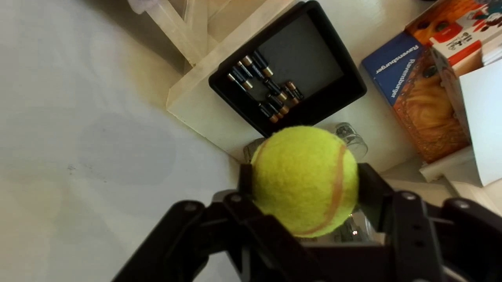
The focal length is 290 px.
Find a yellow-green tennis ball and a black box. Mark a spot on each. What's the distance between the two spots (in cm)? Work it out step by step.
Yellow-green tennis ball: at (306, 179), depth ≈ 14.2 cm
Black box: at (300, 46), depth ≈ 39.6 cm
Difference in the image plane ≈ 15.7 cm
Depth difference = 39.6 - 14.2 = 25.4 cm
Straight-line distance = √(difference in the image plane² + depth difference²) = √(15.7² + 25.4²) = 29.9 cm
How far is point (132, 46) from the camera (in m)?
0.483
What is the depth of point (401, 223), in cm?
9.7
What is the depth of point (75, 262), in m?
0.243
